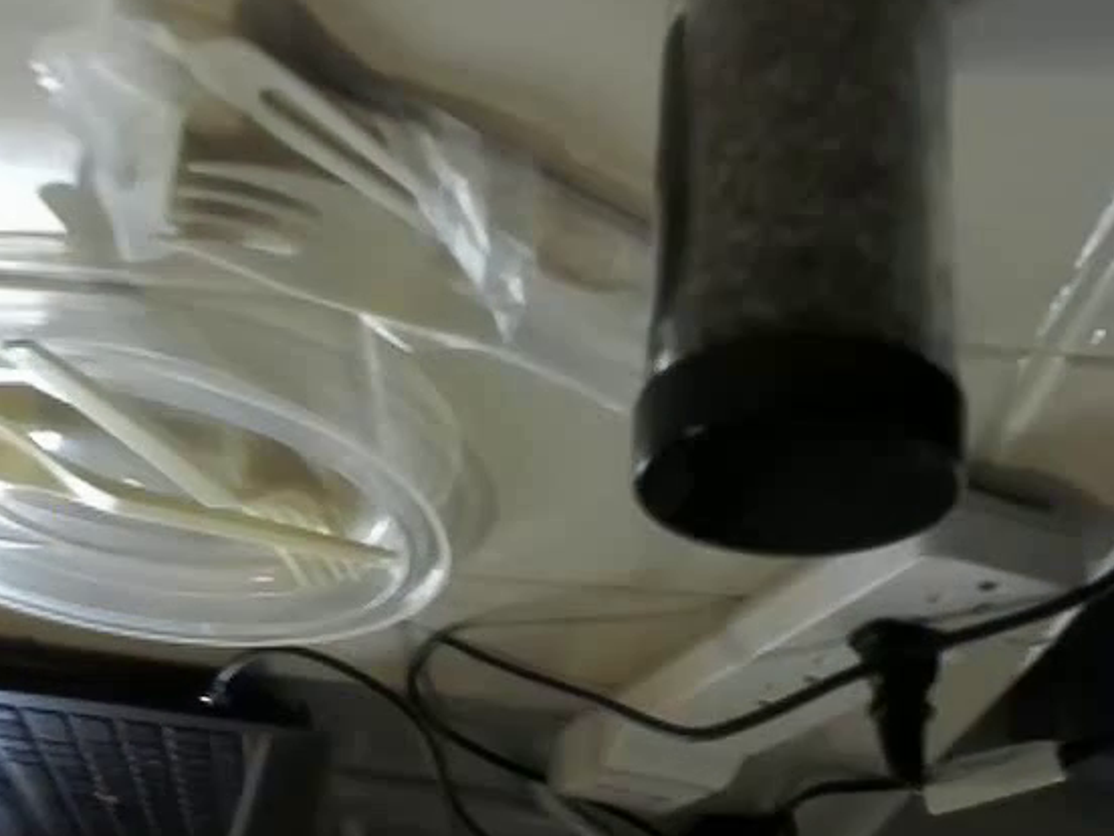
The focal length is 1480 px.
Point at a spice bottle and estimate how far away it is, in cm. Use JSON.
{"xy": [810, 194], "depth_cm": 19.3}
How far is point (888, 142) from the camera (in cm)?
19.7
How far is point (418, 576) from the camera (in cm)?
44.2
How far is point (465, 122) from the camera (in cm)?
27.2
